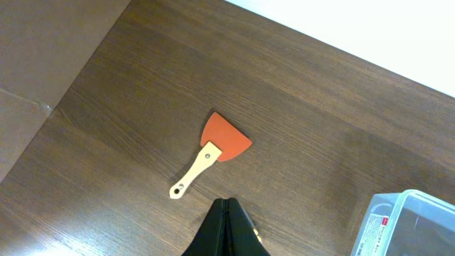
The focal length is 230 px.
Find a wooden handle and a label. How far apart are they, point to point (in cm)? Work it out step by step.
Wooden handle: at (213, 151), depth ≈ 45.2 cm
Label: at (379, 232), depth ≈ 34.9 cm
Difference across the image ≈ 28.5 cm
Depth difference = 45.2 − 34.9 = 10.3 cm
Distance = √(difference across the image² + depth difference²) = √(28.5² + 10.3²) = 30.3 cm
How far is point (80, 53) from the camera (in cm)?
51.2
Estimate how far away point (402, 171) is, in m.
0.444
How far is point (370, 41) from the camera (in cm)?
46.1
